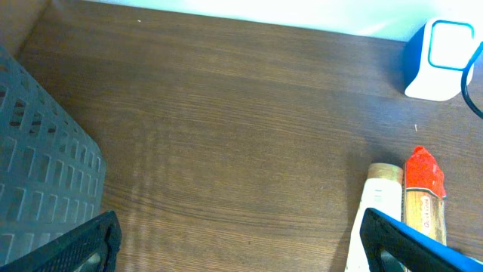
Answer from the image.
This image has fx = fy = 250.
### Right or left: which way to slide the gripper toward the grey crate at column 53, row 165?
left

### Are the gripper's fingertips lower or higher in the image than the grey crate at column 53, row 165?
lower

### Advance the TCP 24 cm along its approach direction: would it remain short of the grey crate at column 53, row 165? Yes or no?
no

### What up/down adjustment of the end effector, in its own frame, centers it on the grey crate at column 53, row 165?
7.3 cm down

